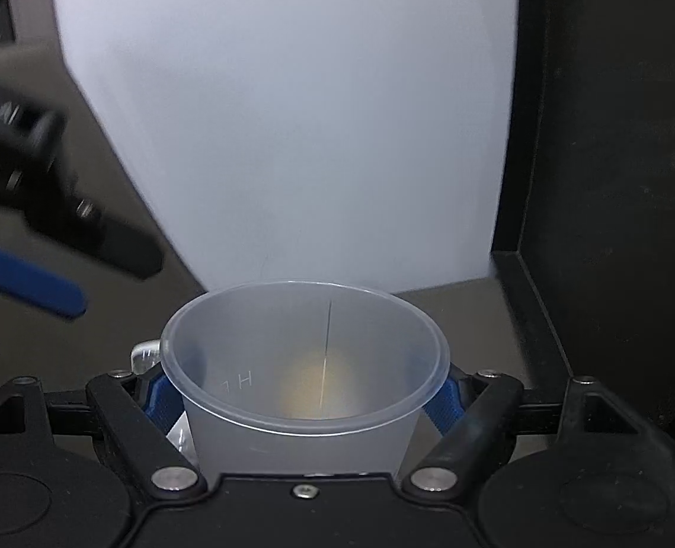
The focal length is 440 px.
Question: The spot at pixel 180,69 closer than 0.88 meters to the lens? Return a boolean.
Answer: True

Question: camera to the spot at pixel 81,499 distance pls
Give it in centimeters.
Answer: Roughly 4.7 centimeters from the viewpoint.

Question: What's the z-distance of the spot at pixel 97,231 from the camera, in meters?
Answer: It's roughly 0.129 meters from the lens.

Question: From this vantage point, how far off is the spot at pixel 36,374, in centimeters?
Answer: 25.6 centimeters or so.

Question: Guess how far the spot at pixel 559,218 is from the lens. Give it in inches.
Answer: That's 15.6 inches.

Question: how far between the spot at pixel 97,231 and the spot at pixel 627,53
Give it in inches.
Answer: About 13.7 inches.

